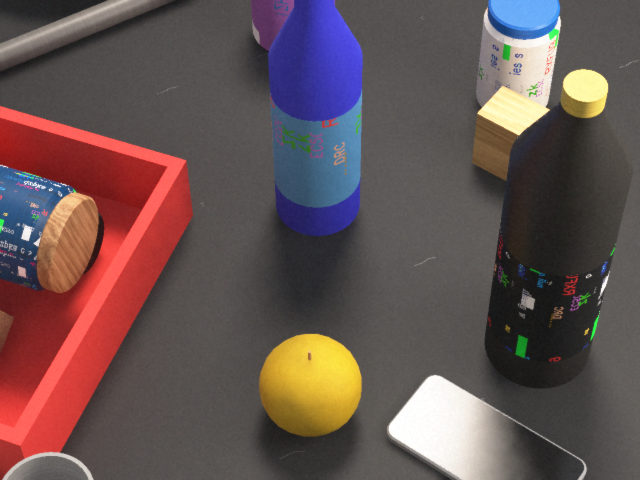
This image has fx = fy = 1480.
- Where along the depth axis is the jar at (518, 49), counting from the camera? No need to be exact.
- 1317 mm
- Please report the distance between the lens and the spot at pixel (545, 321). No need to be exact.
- 1140 mm
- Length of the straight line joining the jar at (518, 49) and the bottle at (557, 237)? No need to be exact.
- 308 mm
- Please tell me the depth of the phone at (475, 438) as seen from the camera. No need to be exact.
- 1177 mm
